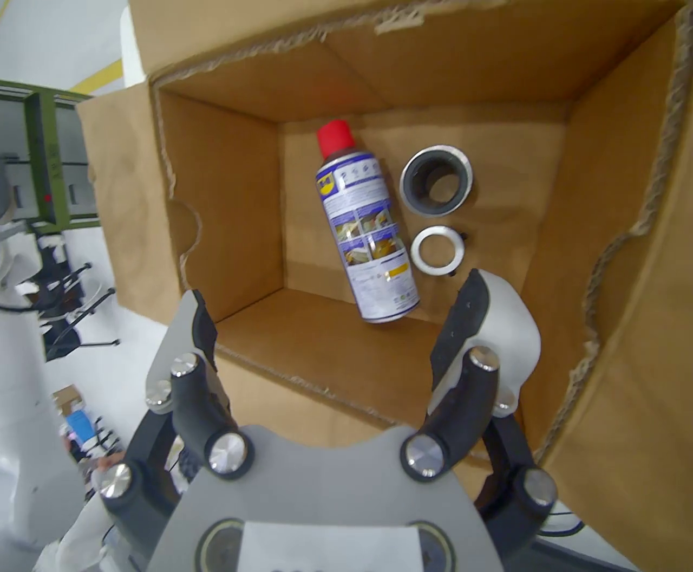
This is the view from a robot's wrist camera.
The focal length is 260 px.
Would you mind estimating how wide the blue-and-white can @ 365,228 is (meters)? 0.061 meters.
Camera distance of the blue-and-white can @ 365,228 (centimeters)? 23.7 centimeters.
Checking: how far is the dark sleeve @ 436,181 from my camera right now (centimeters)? 24.8 centimeters.
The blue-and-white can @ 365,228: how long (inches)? 7.8 inches.
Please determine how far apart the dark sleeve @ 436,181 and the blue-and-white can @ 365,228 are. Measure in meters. 0.086 meters.
